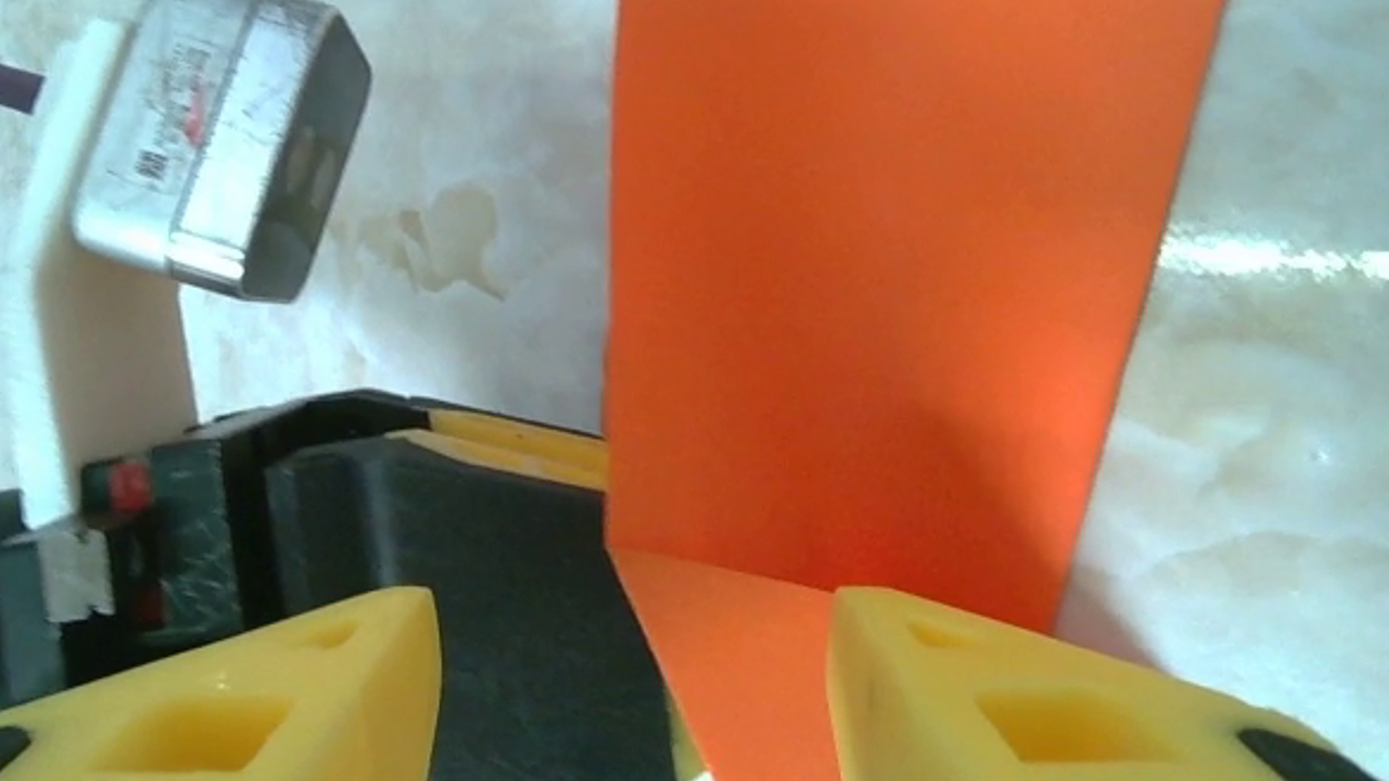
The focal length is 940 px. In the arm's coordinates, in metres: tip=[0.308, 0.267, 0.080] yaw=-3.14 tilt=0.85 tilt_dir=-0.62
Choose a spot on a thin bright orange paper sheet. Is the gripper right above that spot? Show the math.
Thin bright orange paper sheet: pixel (901, 150)
Where the gripper would land: (932, 507)
Gap right in the image ≈ -0.004 m
Gap up in the image ≈ 0.055 m
Image right, in the arm's axes = (cos(yaw), sin(yaw)) = (cos(-3.14), sin(-3.14)) = (-1.000, -0.002)
Image up, in the arm's axes = (-sin(yaw), cos(yaw)) = (0.002, -1.000)
Move = gap right × image right + gap up × image up = -0.004 × (-1.000, -0.002) + 0.055 × (0.002, -1.000) = (0.004, -0.055) m
New position = tip + move = (0.308, 0.267) + (0.004, -0.055) = (0.312, 0.212) m
Distance to move = √(0.004² + (-0.055)²) = 0.055 m
Lined up (within 0.02 m)? 0.055 ≥ 0.02, so no
